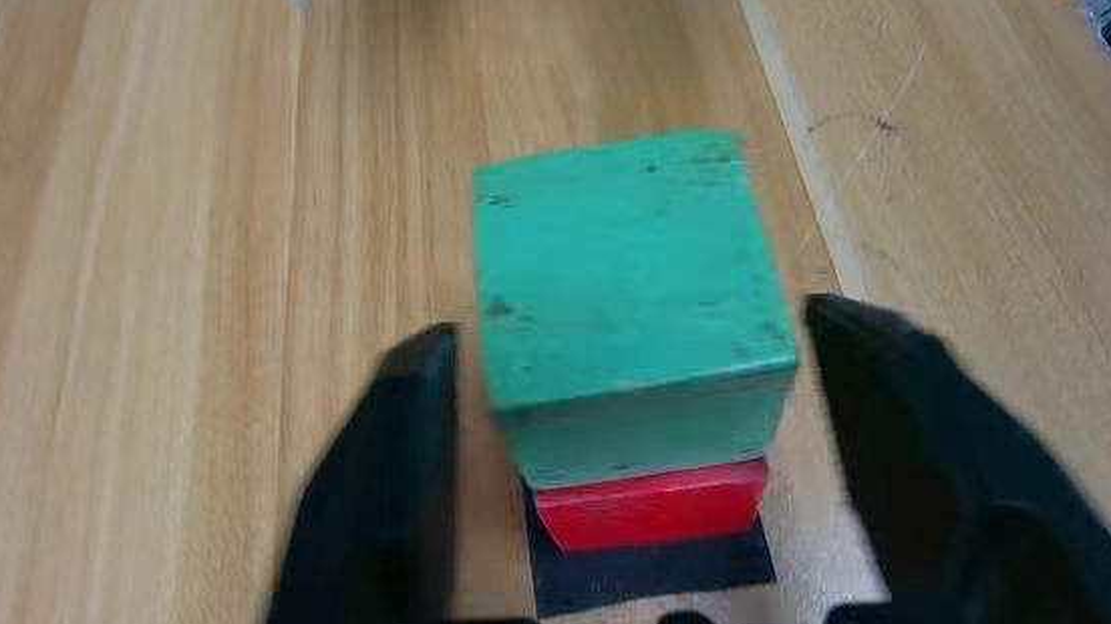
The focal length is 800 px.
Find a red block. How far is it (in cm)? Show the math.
Pixel: (709, 502)
Edge pixels: (545, 526), (762, 494)
Size in pixels = √((762 − 545)² + (526 − 494)²) = 219 px
Real size ≈ 4.0 cm
Depth = focal length × real size / size in pixels = 800 × 4.0 / 219 = 14.6 cm
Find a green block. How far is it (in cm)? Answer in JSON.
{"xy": [639, 323], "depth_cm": 10.7}
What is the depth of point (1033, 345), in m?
0.177
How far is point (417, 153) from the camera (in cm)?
23.0
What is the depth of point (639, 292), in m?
0.109
